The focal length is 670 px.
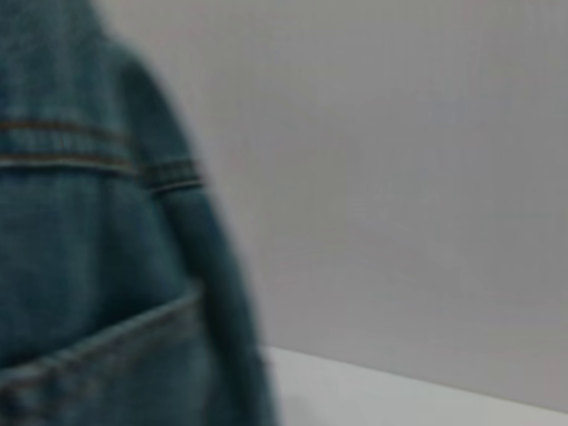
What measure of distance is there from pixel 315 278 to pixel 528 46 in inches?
7.90

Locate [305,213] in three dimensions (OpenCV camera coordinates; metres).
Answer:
(0.014, 0.000, 0.432)

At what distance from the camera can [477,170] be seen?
362 mm

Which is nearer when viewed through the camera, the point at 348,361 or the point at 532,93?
the point at 532,93

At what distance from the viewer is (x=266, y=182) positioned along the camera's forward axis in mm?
437

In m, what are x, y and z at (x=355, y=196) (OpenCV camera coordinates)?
(0.043, -0.010, 0.408)

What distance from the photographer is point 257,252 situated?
466 millimetres

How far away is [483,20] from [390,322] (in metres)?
0.197

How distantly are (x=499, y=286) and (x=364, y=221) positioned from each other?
86 millimetres

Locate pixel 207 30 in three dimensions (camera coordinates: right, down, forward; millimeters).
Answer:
(-47, -112, 414)

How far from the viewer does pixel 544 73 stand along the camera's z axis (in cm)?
32.5

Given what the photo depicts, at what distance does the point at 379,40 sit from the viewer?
36.0 centimetres

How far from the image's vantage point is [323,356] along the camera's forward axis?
0.479 m

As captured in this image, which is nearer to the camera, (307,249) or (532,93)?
(532,93)

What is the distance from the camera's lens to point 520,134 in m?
0.343

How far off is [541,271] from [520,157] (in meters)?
0.065

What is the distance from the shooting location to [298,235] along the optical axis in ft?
1.450

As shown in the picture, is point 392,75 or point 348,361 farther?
point 348,361

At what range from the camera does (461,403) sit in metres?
0.421

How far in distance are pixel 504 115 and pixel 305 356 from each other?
9.03 inches

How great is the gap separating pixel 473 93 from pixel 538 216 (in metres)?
0.073
